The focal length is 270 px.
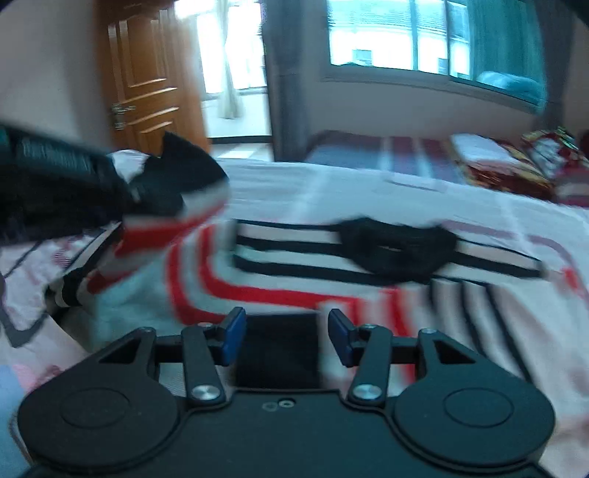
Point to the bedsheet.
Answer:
(561, 349)

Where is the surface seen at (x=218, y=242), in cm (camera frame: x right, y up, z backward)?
(-8.5, 1.1, -31.9)

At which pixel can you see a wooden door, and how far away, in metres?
(147, 74), 1.500 metres

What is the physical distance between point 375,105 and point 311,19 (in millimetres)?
755

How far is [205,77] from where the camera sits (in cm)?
314.3

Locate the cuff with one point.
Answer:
[184,166]

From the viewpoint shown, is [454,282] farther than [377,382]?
Yes

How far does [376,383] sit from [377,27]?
7.457ft

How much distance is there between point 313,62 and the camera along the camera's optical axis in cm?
152.7

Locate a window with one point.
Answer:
(405,37)

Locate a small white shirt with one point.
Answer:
[295, 272]

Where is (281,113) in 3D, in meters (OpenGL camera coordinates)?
(-0.059, 0.942, -1.702)

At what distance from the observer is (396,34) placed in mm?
1433

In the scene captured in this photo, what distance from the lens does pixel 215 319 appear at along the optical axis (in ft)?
0.77

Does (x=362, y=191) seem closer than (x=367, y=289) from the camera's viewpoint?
No

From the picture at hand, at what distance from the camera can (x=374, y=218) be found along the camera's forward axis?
0.36m

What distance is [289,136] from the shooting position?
5.790ft

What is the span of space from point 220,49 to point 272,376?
394.5cm

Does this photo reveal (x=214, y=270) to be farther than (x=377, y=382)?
Yes

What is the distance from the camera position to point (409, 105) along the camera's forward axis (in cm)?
149.6

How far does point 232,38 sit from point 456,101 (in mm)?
2981

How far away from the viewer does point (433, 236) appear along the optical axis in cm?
30.4
